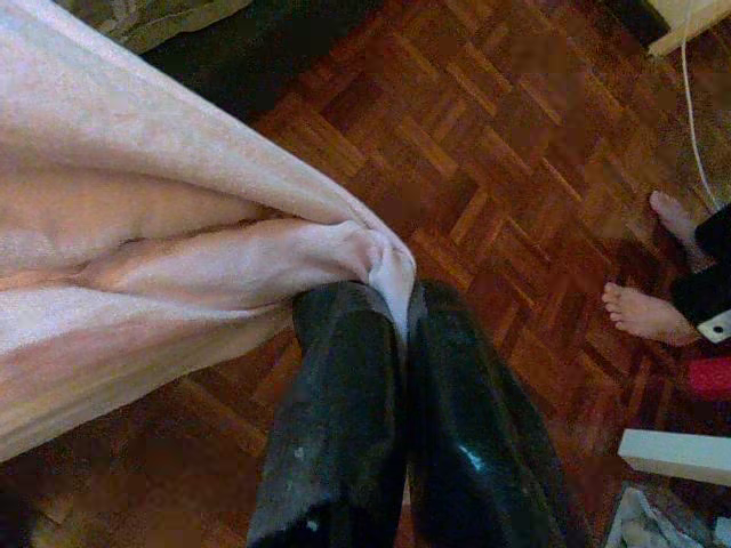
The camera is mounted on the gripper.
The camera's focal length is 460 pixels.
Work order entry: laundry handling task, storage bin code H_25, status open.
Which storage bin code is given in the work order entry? The storage bin code is H_25.
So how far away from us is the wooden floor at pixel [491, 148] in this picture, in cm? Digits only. 96.0
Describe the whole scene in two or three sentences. Two dark gripper fingers are pinching a pale pink cloth, which stretches away to the left. Below is a brown parquet floor, and a person's bare feet are visible at the right. A white cable and a few partly visible objects are also near the right edge.
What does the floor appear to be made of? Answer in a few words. Wood, in parquet blocks
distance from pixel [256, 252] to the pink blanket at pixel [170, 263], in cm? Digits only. 1.6
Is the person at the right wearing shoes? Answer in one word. No
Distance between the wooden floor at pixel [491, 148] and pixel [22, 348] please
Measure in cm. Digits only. 97.8
